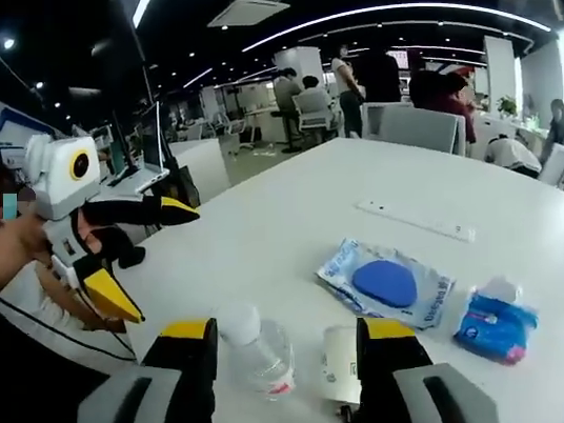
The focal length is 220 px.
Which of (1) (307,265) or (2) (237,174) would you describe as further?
(2) (237,174)

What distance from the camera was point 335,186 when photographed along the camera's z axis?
2.161 feet

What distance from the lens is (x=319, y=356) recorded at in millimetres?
246

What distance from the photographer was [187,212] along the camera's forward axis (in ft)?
0.801

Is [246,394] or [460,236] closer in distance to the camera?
[246,394]

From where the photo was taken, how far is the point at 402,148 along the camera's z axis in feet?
2.894

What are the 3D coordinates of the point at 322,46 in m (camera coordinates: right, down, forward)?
(0.970, -3.966, 4.203)

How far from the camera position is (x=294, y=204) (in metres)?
0.609

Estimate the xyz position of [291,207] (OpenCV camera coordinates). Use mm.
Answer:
(27, -10, 598)

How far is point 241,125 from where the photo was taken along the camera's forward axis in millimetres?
4551

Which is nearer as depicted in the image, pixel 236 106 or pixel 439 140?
pixel 439 140

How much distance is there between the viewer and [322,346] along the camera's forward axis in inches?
10.16

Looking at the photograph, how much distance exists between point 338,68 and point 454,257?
2.654 metres

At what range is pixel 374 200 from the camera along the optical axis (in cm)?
55.1

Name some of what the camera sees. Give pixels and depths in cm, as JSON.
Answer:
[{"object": "packet", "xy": [385, 283], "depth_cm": 30.9}, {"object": "bottle", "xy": [258, 349], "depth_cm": 13.2}, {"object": "strip", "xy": [414, 220], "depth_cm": 44.7}, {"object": "cup", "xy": [339, 362], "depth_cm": 18.4}]

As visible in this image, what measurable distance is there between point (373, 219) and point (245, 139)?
4529 millimetres

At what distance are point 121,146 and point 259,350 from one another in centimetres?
180.3

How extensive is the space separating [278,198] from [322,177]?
181 millimetres
